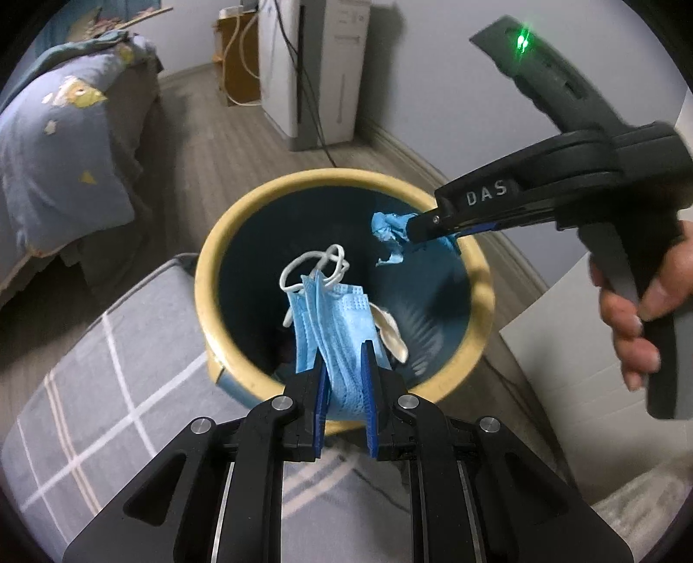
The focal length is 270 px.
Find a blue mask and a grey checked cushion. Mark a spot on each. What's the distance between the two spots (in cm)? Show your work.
Blue mask: at (333, 319), depth ≈ 13.4 cm
Grey checked cushion: at (133, 382), depth ≈ 16.7 cm
Difference across the image ≈ 19.2 cm
Depth difference = 16.7 − 13.4 = 3.3 cm
Total distance = √(difference across the image² + depth difference²) = √(19.2² + 3.3²) = 19.5 cm
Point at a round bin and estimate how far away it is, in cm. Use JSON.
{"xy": [438, 298], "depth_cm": 29.1}
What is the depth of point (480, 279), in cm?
21.9
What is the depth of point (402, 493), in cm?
15.8
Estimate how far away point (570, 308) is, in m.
0.31
